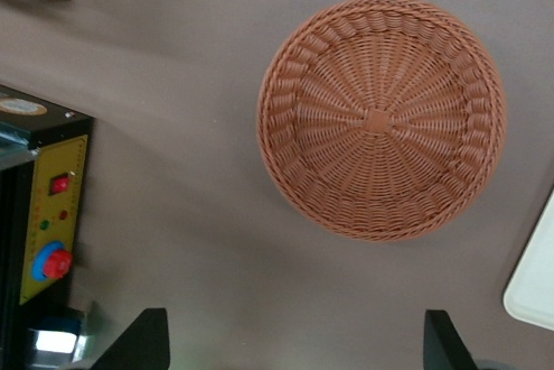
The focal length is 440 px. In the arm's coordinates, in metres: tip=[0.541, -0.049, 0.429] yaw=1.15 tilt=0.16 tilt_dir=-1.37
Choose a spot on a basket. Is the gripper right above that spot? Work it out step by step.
Basket: at (382, 125)
Spot straight below the gripper: (361, 135)
Gap right in the picture: about 0.027 m
Gap up in the picture: about 0.014 m
Picture right, in the arm's axes = (cos(yaw), sin(yaw)) = (cos(1.15), sin(1.15)) = (0.408, 0.913)
Picture up, in the arm's axes = (-sin(yaw), cos(yaw)) = (-0.913, 0.408)
Move = gap right * picture right + gap up * picture up = 0.027 * (0.408, 0.913) + 0.014 * (-0.913, 0.408) = (-0.002, 0.030) m
Goal = tip + move = (0.541, -0.049) + (-0.002, 0.030) = (0.539, -0.019) m
Distance to move = sqrt((-0.002)^2 + 0.030^2) = 0.030 m
Lined up (within 0.02 m)? 0.030 >= 0.02, so no
